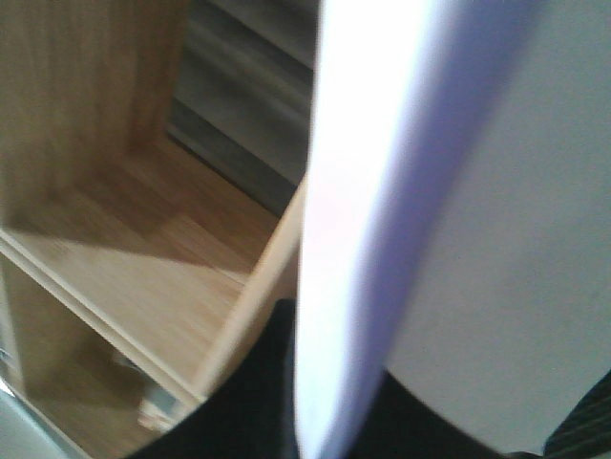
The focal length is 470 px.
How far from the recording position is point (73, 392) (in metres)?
1.022

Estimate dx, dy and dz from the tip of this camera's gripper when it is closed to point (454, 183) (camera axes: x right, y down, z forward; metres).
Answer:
(0.164, -0.065, 0.410)

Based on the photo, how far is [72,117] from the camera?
58.2 cm

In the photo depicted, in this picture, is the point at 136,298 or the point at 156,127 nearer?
the point at 136,298

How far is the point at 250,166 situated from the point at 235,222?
0.467 ft

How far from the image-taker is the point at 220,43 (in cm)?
77.8

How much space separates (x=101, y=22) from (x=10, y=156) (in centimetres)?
18.2

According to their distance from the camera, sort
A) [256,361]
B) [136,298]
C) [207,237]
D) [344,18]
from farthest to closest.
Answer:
[207,237] > [136,298] > [256,361] > [344,18]

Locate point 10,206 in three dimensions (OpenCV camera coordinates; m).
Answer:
(-0.365, -0.010, 0.585)

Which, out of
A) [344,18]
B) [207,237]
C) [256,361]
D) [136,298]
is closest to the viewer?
[344,18]

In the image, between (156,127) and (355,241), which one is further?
(156,127)

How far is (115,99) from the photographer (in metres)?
0.631

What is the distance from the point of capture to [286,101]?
776 mm

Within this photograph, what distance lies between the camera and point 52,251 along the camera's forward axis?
0.600 meters

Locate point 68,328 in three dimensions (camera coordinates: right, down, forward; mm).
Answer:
(-476, 227, 949)

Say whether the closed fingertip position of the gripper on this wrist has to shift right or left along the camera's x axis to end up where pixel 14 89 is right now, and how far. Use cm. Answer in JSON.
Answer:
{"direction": "left", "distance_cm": 29.9}

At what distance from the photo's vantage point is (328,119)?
0.208 feet

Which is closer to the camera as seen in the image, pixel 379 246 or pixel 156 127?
pixel 379 246

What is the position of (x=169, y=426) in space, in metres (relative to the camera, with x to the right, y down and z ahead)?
(-0.251, 0.386, 0.866)

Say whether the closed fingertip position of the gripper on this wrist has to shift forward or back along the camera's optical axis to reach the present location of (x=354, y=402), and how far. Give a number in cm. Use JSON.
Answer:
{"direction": "back", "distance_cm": 4.3}

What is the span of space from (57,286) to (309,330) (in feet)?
1.874

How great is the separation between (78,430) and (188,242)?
0.574m

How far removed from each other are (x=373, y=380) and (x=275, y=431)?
0.076 feet

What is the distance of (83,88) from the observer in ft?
1.864

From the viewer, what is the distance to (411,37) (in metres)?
0.055

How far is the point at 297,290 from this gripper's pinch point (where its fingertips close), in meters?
0.332

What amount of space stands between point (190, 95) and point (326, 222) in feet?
2.734
